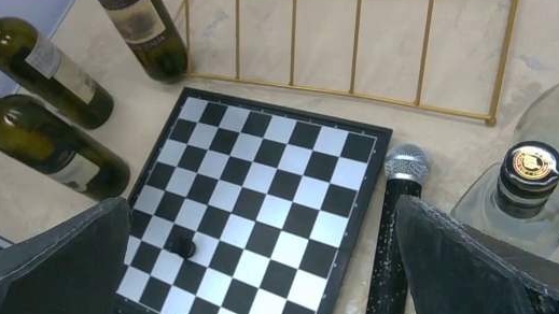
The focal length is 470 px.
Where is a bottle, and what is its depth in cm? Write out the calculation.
Position in the image: (31, 136)
Endpoints: (7, 154), (41, 104)
Apparent size = √((41 - 7)² + (154 - 104)²) = 60 px
True size ≈ 6.8 cm
Depth = focal length · true size / apparent size = 470 · 6.8 / 60 = 53.3 cm
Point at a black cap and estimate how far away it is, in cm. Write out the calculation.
Position in the image: (532, 162)
Endpoints: (518, 195), (544, 143)
Apparent size = √((544 - 518)² + (195 - 143)²) = 58 px
True size ≈ 3.1 cm
Depth = focal length · true size / apparent size = 470 · 3.1 / 58 = 25.1 cm
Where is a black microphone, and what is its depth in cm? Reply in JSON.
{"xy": [405, 159], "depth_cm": 51.2}
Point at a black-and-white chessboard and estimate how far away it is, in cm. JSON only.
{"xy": [260, 173], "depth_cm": 59.6}
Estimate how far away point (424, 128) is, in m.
0.57
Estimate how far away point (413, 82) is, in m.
0.60
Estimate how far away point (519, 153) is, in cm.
25.5
